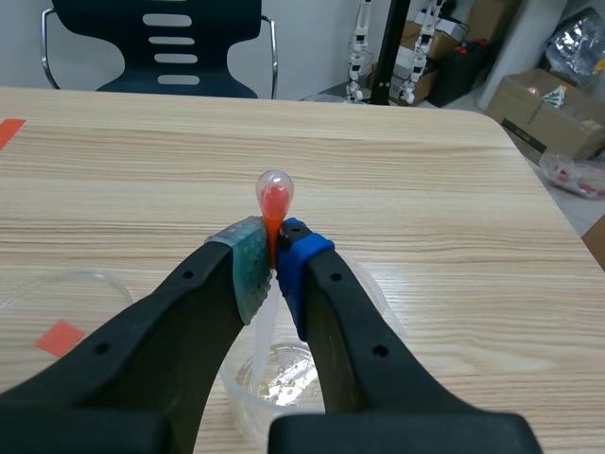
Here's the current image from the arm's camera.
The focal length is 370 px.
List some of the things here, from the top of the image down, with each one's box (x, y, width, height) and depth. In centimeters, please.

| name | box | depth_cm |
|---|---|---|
| dark blue chair | [42, 0, 236, 98] | 93.9 |
| clear plastic bag | [545, 9, 60, 77] | 170.1 |
| cardboard box | [401, 21, 58, 40] | 180.7 |
| cardboard box | [369, 63, 70, 43] | 187.5 |
| cardboard box | [486, 69, 119, 93] | 150.4 |
| clear plastic bag | [302, 94, 44, 9] | 180.7 |
| red tape piece | [0, 119, 26, 31] | 36.3 |
| clear plastic bag | [540, 153, 65, 46] | 152.1 |
| clear plastic cup | [219, 256, 186, 192] | 22.6 |
| clear plastic cup | [0, 270, 132, 123] | 24.2 |
| red tape piece | [35, 320, 49, 38] | 22.9 |

